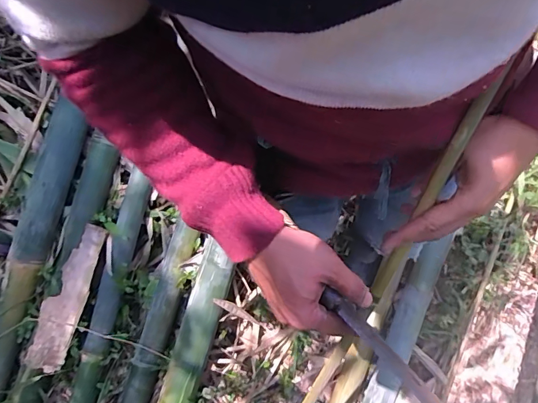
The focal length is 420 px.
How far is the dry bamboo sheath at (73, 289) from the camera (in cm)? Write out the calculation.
Opposite edges: (93, 224), (39, 369)
True size ≈ 39.6 cm
Apparent size = √((93 − 39)² + (369 − 224)²) = 155 px
Distance = focal length × true size / apparent size = 420 × 39.6 / 155 = 107.3 cm
